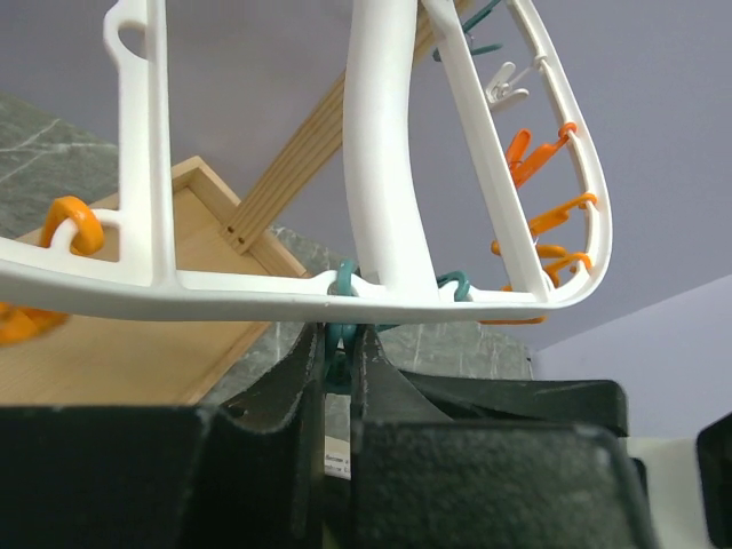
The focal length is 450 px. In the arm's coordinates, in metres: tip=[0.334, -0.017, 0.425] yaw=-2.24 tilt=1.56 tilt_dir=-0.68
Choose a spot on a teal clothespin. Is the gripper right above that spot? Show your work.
Teal clothespin: pixel (341, 281)
Spot straight below the gripper: (346, 330)
Offset right in the image ≈ -0.020 m
Offset up in the image ≈ -0.003 m
Image right, in the arm's axes = (cos(yaw), sin(yaw)) = (cos(-2.24), sin(-2.24)) = (-0.620, -0.784)
Image up, in the arm's axes = (-sin(yaw), cos(yaw)) = (0.784, -0.620)
Move = offset right * image right + offset up * image up = -0.020 * (-0.620, -0.784) + (-0.003) * (0.784, -0.620) = (0.010, 0.018) m
Target = tip + move = (0.334, -0.017) + (0.010, 0.018) = (0.344, 0.001) m
Distance to move = sqrt(0.010^2 + 0.018^2) = 0.021 m
Lined up (within 0.02 m)? 0.021 >= 0.02, so no
